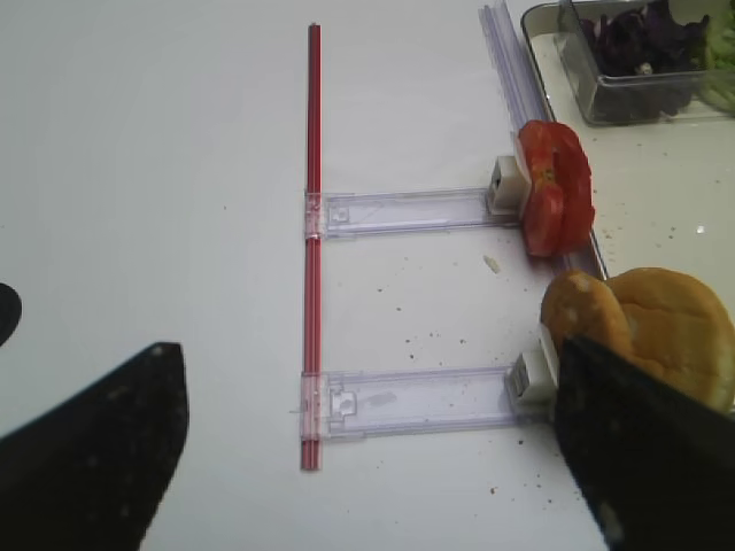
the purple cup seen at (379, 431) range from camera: Not found.
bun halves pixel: (643, 327)
